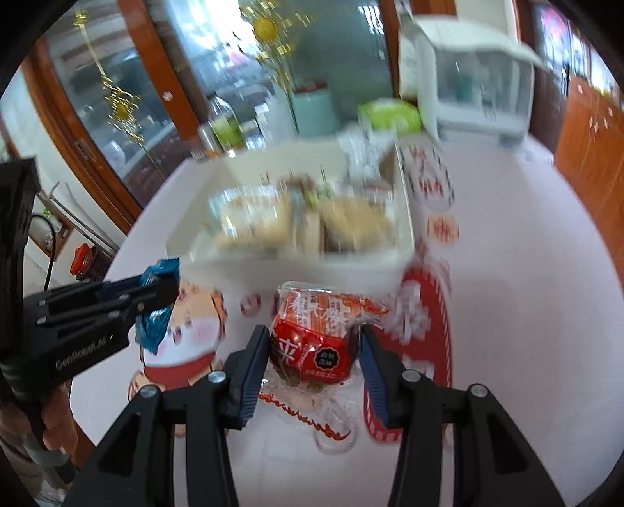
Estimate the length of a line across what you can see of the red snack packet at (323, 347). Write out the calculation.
Real size ~ 4.3 cm
Edge pixels: (317, 382), (335, 292)
Size in pixels = sqrt((335 - 317)**2 + (382 - 292)**2) = 92 px
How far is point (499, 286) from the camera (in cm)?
23.3
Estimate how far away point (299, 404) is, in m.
0.22
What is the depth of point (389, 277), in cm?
22.2
